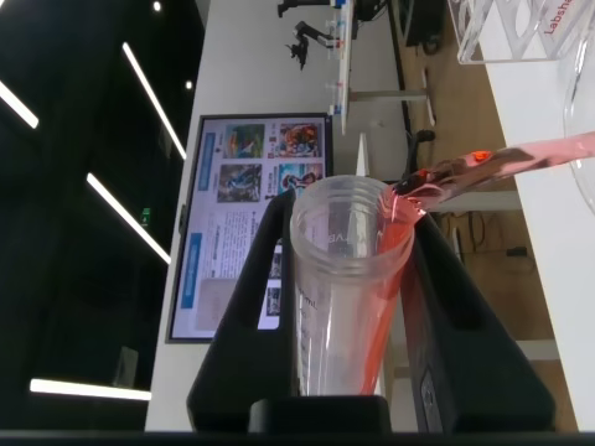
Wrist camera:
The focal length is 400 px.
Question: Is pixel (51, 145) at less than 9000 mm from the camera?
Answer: Yes.

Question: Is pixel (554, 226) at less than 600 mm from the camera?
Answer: Yes.

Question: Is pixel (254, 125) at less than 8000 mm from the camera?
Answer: Yes.

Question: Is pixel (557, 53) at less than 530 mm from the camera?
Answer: Yes.

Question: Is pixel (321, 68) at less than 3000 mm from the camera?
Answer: No.

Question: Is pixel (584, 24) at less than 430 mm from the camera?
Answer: Yes.

